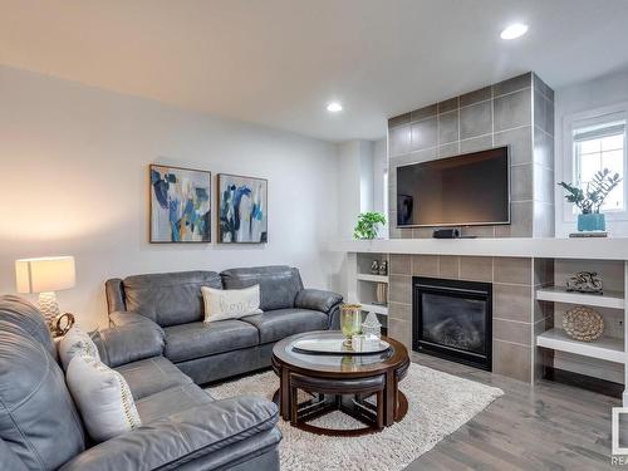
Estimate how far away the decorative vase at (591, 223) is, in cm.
277.9
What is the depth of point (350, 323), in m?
2.486
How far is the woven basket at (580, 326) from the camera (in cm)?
282.4
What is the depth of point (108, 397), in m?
1.189
